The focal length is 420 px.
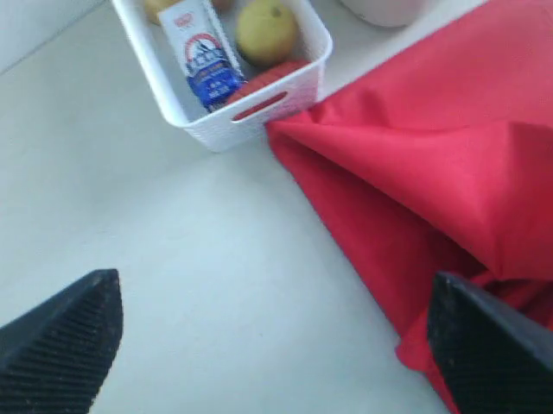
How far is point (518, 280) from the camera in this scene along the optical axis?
0.342m

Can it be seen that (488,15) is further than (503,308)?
Yes

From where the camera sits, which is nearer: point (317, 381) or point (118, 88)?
point (317, 381)

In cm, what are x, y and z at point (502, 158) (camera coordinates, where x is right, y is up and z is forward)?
(18.8, 2.4, 35.5)

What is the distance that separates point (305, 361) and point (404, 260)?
0.120 meters

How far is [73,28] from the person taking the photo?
19.18 inches

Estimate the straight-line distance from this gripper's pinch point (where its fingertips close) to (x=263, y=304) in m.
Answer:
0.268

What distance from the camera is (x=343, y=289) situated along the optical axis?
14.64 inches

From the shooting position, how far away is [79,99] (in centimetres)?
46.2

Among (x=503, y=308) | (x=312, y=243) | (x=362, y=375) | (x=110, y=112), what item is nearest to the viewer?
(x=503, y=308)

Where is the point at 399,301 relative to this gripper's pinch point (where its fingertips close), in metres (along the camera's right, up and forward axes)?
(0.102, -0.063, 0.235)

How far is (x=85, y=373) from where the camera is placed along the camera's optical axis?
0.325ft

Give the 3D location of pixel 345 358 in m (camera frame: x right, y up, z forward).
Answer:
(0.059, -0.142, 0.356)

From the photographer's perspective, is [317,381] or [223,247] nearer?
[317,381]

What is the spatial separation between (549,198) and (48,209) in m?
0.454

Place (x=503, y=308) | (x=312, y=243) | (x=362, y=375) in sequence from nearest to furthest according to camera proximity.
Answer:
(x=503, y=308) → (x=362, y=375) → (x=312, y=243)

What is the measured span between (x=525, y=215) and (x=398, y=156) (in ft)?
0.350

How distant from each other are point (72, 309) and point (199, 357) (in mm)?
307

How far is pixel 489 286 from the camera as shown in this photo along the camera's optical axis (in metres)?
0.348

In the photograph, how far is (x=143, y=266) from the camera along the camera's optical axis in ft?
1.321

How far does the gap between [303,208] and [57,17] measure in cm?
34.3

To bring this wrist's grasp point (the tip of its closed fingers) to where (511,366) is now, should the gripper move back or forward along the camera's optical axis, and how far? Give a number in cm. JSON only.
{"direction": "back", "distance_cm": 3.7}

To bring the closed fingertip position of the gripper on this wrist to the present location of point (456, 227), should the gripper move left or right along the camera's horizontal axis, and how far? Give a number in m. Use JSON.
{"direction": "right", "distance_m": 0.142}

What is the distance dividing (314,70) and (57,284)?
31.1 cm

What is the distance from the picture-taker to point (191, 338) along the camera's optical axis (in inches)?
14.90

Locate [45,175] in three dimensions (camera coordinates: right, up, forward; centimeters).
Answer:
(-23.7, 1.3, 44.3)

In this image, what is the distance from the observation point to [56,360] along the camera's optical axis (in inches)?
3.42
